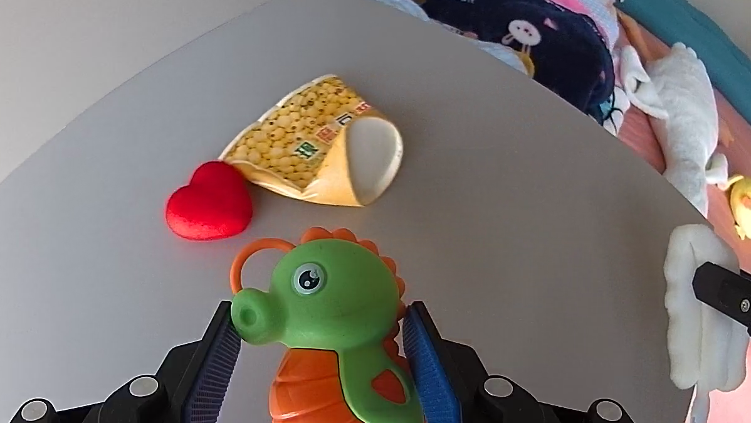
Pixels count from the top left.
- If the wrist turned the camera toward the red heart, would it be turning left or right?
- left
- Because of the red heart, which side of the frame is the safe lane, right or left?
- right
